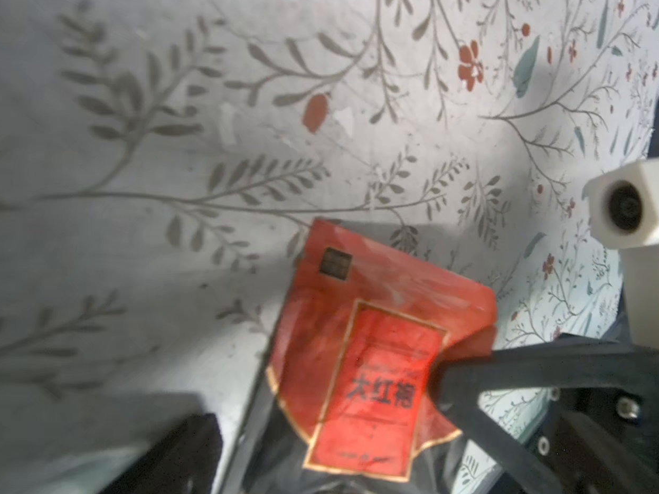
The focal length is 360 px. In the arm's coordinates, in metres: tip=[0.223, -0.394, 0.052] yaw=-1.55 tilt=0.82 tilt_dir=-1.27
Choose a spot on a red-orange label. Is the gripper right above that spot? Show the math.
Red-orange label: pixel (363, 440)
Going straight down, the gripper lands at: (318, 381)
Offset right in the picture ≈ 0.011 m
Offset up in the picture ≈ -0.025 m
Picture right, in the arm's axes = (cos(yaw), sin(yaw)) = (cos(-1.55), sin(-1.55)) = (0.021, -1.000)
Picture up, in the arm's axes = (-sin(yaw), cos(yaw)) = (1.000, 0.021)
Move = offset right × picture right + offset up × picture up = 0.011 × (0.021, -1.000) + (-0.025) × (1.000, 0.021) = (-0.025, -0.012) m
Target = tip + move = (0.223, -0.394) + (-0.025, -0.012) = (0.198, -0.406) m
Length of the move = √((-0.025)² + (-0.012)²) = 0.028 m
Lined up (within 0.02 m)? 0.028 ≥ 0.02, so no
